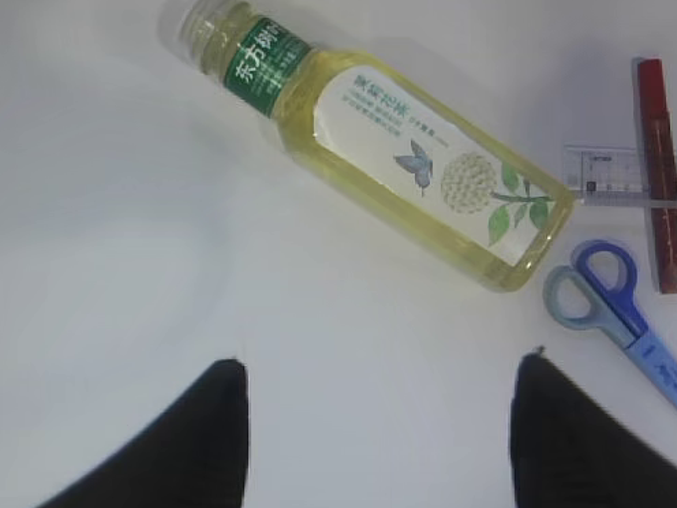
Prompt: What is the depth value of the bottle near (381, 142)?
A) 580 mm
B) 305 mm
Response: B

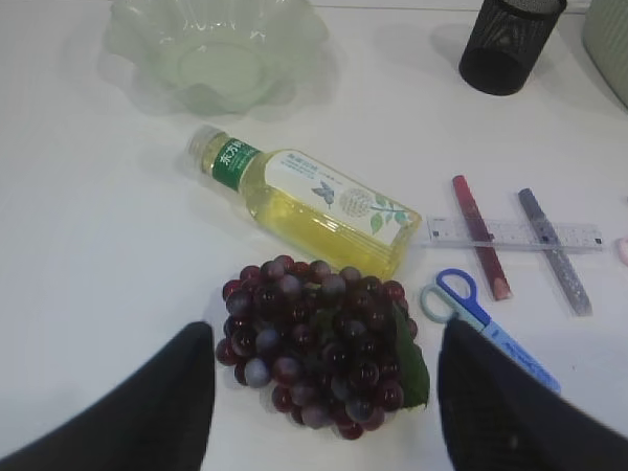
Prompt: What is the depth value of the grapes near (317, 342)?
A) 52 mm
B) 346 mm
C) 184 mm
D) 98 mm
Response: B

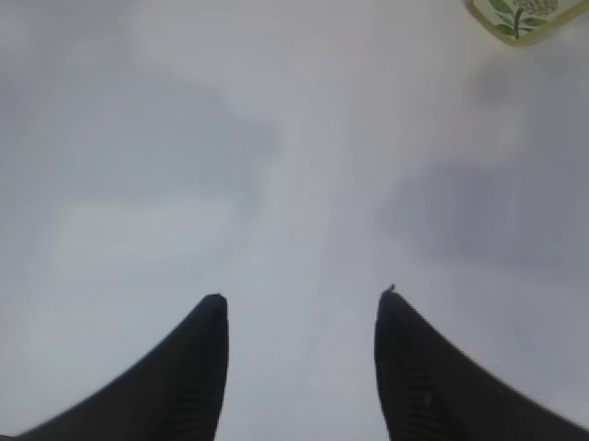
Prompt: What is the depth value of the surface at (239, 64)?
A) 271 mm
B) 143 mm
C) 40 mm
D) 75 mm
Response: A

